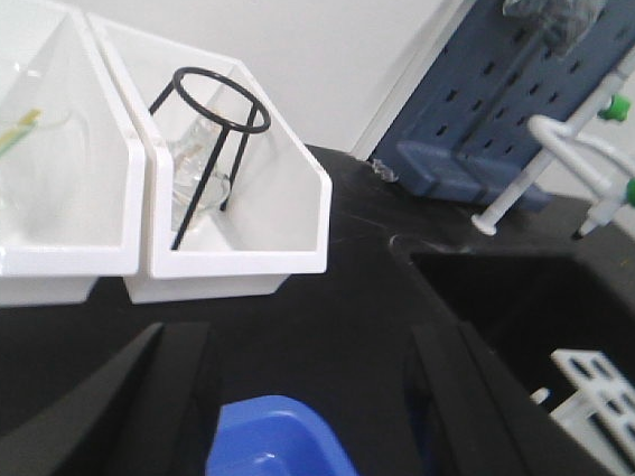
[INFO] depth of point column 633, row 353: 92.0 centimeters.
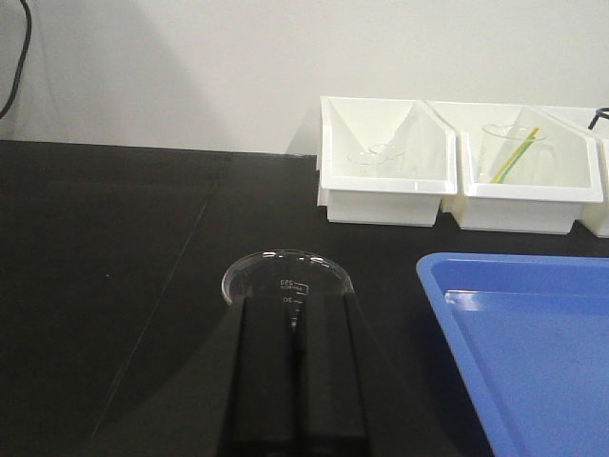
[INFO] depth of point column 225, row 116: 79.0 centimeters.
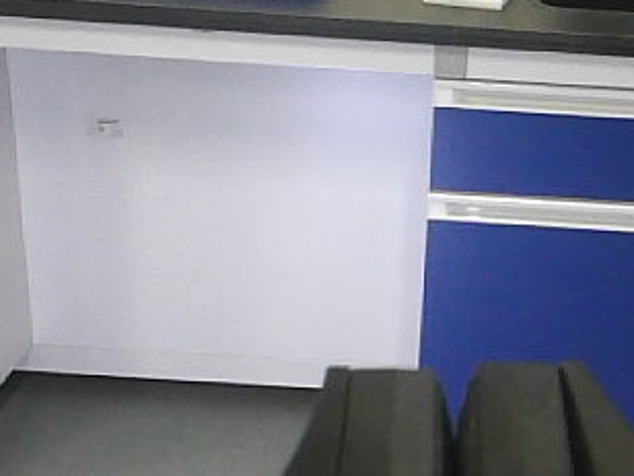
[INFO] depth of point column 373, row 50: 116.3 centimeters.
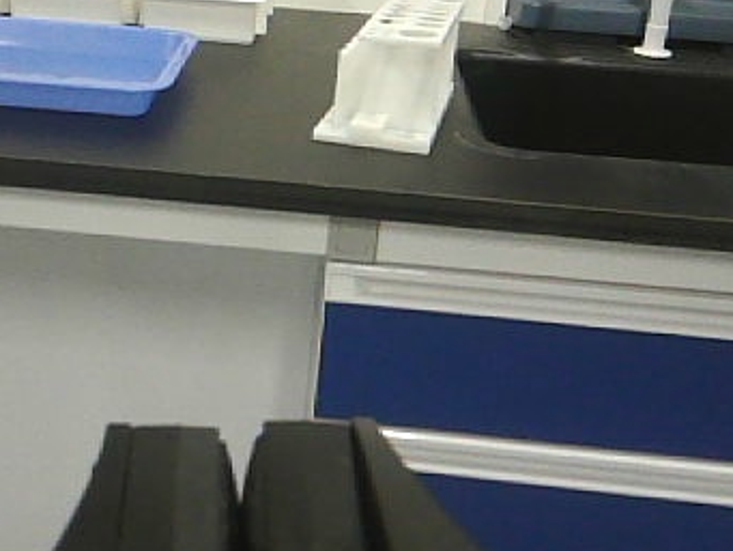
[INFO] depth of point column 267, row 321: 124.3 centimeters.
